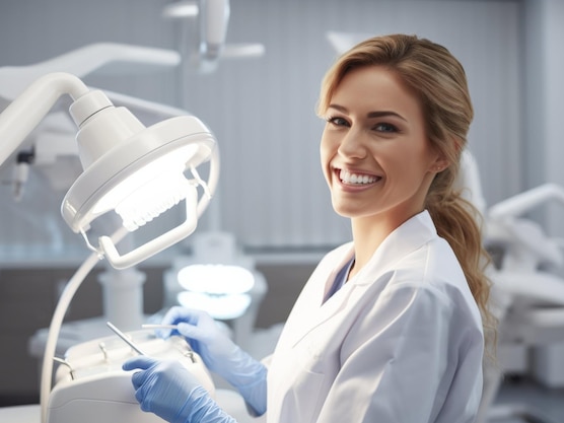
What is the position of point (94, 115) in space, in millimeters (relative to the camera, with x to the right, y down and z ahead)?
(-251, -129, 917)

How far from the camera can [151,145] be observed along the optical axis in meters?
0.85

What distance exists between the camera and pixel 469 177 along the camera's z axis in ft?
8.62

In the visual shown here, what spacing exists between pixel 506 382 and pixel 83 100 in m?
3.46

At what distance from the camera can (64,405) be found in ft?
3.49

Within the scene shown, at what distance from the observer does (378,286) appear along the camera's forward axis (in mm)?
1068

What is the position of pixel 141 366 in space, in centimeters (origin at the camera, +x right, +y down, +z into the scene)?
(-23, 26, 112)

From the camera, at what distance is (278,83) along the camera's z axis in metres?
3.61

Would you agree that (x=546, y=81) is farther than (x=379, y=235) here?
Yes

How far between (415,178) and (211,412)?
514 millimetres

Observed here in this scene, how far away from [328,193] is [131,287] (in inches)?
71.6

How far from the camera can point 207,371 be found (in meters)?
1.25

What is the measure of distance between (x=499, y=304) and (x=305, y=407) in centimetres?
183

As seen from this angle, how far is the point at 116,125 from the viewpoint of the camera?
0.89 m

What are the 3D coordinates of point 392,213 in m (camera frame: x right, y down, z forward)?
(0.20, 0.00, 1.25)

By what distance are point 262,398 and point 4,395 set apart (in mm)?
2448

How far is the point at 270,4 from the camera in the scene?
356cm

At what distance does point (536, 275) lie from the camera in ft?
10.0

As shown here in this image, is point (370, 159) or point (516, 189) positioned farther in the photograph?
point (516, 189)

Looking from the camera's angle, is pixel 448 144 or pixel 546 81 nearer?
pixel 448 144

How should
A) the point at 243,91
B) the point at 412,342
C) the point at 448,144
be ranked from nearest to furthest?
1. the point at 412,342
2. the point at 448,144
3. the point at 243,91

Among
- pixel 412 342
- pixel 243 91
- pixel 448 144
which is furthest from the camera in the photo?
pixel 243 91

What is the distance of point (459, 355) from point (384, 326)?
0.13m
